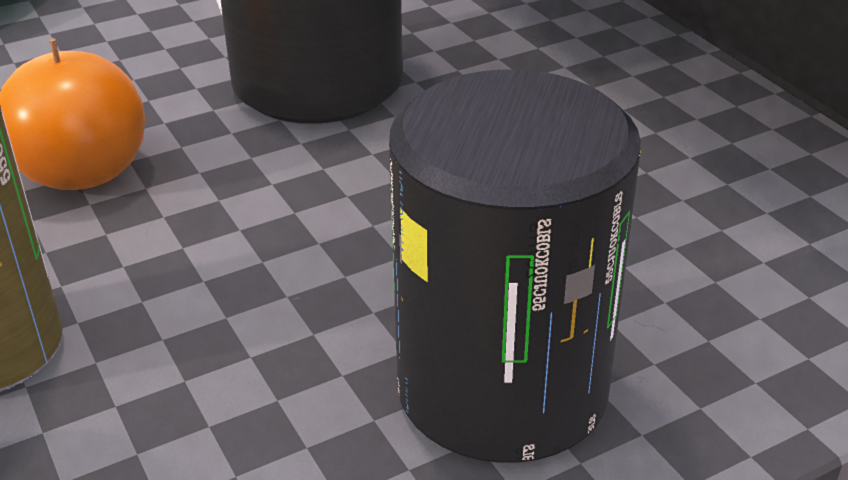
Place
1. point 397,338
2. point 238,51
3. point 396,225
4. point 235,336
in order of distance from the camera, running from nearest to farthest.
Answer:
point 396,225 → point 397,338 → point 235,336 → point 238,51

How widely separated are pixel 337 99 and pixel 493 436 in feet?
0.740

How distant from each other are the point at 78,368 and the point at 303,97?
0.180m

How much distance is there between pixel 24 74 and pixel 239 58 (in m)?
0.103

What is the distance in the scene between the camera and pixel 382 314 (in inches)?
16.56

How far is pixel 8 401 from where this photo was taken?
385 mm

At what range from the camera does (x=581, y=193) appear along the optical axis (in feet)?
0.974

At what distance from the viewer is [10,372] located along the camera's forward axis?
15.04 inches

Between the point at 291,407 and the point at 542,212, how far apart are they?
0.134 metres

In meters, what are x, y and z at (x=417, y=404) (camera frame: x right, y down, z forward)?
(-0.002, 0.054, 0.360)

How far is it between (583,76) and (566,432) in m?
0.264

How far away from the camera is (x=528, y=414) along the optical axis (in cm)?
34.2

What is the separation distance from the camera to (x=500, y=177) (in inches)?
11.73

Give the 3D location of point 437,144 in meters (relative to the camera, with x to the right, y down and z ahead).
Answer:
(0.004, -0.027, 0.312)

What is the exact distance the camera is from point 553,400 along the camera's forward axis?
341mm

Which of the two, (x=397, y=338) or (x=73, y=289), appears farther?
(x=73, y=289)

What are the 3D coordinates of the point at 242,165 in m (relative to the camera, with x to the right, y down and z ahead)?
(-0.084, -0.034, 0.505)

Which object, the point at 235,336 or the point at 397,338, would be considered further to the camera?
the point at 235,336

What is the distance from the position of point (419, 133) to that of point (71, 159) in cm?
20.4

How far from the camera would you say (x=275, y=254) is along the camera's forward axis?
451 millimetres

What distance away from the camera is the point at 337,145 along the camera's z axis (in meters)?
0.518

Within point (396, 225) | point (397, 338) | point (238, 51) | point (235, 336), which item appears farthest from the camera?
point (238, 51)

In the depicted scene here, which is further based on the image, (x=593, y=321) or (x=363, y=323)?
(x=363, y=323)
